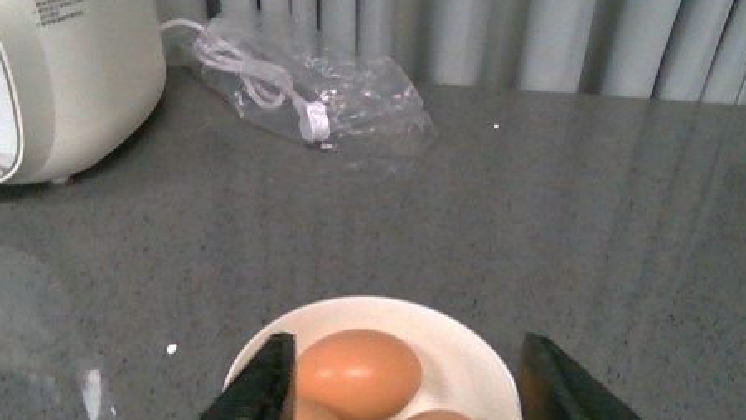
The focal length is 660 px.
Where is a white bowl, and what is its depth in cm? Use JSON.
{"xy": [468, 380], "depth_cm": 29.0}
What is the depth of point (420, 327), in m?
0.303
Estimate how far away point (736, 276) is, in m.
0.411
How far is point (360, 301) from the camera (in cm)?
30.7
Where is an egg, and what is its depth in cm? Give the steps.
Location: (362, 372)
Edge pixels: (312, 345), (407, 403)
Span in the image = √((407 - 312)² + (403 - 345)²) = 111 px
Physical span ≈ 4.7 cm
Depth = focal length · physical span / span in the image = 660 · 4.7 / 111 = 27.9 cm
